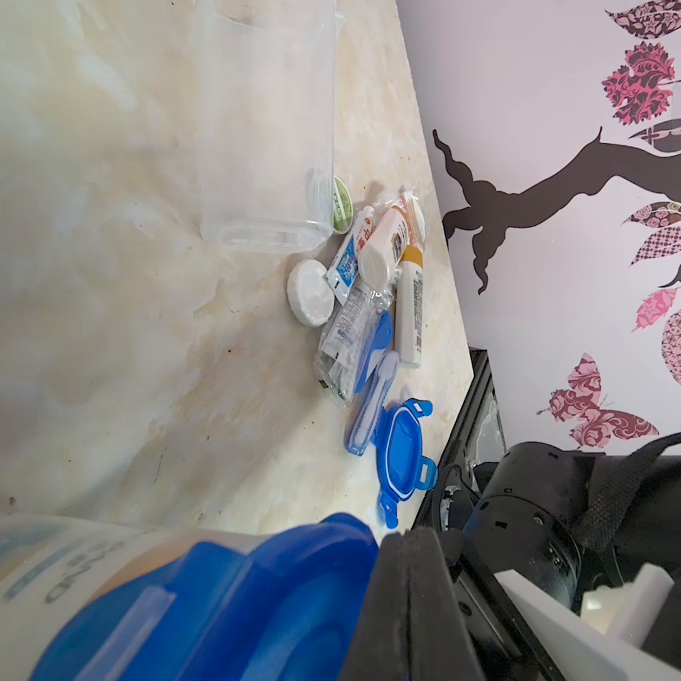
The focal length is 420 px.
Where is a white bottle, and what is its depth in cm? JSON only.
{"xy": [408, 338], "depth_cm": 43.1}
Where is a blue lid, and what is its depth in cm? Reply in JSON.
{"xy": [404, 469], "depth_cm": 43.2}
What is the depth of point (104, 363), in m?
0.18
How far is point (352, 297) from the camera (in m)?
0.35
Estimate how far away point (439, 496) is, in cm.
48.6
